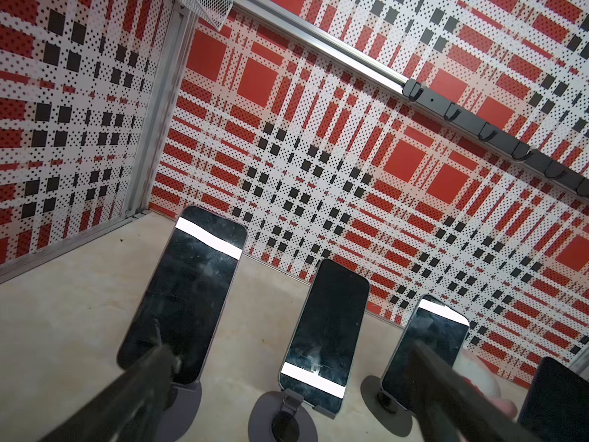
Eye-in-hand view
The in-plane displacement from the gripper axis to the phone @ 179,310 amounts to 10 cm to the left and 9 cm down.
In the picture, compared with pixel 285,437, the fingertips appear higher.
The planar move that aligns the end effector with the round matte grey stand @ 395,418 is 16 cm to the right and 33 cm down.
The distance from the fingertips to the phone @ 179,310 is 18 cm.
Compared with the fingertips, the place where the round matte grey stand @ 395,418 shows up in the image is lower.
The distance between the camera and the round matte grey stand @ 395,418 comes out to 37 cm.
